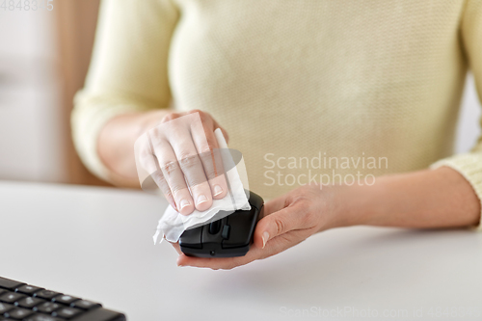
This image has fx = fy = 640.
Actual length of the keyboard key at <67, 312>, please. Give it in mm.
My estimate is 20 millimeters.
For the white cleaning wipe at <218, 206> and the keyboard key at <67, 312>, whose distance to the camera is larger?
Farther: the white cleaning wipe
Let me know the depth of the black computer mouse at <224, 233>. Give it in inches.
Roughly 19.0 inches.
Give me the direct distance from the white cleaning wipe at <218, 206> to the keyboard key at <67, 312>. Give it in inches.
It comes to 5.4 inches.
